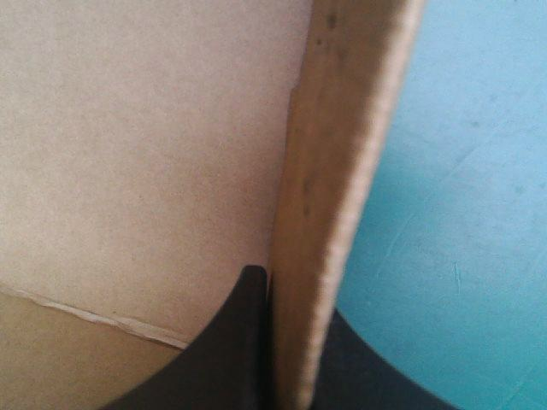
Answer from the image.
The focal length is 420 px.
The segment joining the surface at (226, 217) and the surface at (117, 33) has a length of 7.5 centimeters.
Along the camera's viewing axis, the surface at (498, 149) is 14.5 centimeters out.
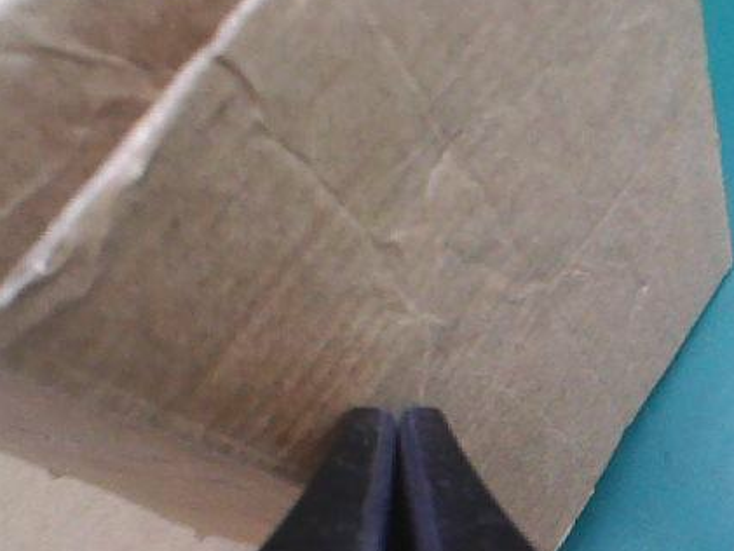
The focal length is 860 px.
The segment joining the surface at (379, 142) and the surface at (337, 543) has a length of 4.5 centimeters.
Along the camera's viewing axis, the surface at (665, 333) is 21.2 centimeters out.
